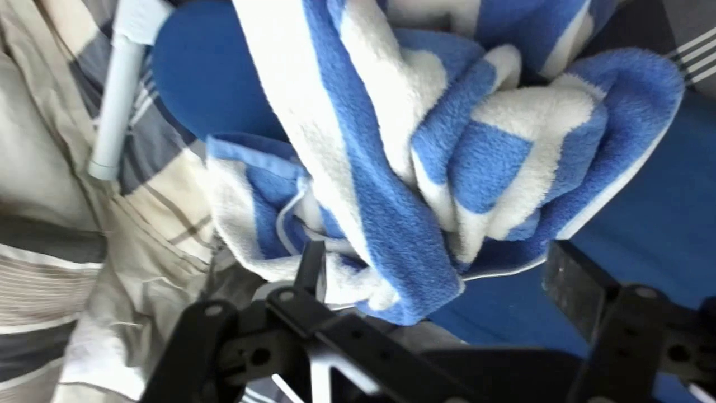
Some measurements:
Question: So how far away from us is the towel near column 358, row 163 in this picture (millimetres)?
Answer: Depth: 290 millimetres.

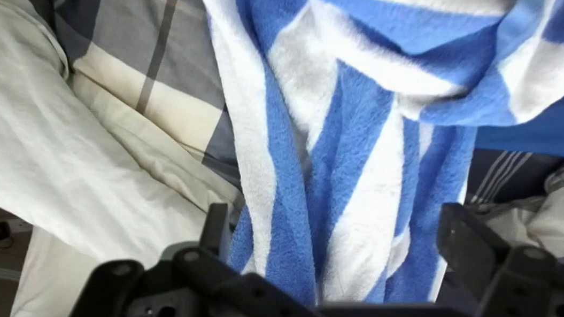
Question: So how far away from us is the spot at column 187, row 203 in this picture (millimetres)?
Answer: Depth: 409 millimetres.

